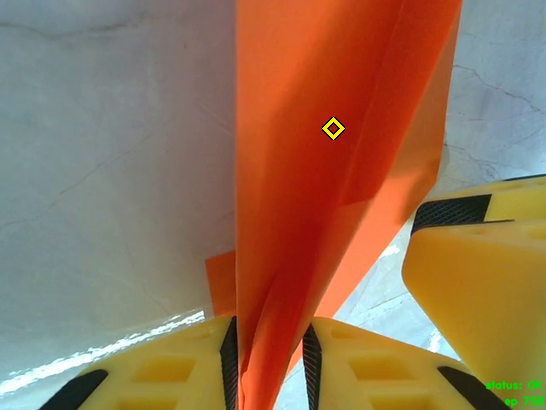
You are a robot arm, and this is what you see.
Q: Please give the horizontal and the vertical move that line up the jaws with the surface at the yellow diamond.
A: 1.6 centimetres to the right and 5.2 centimetres up in the gripper's own frame.
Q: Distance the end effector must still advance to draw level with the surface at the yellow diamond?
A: 1.9 centimetres ahead.
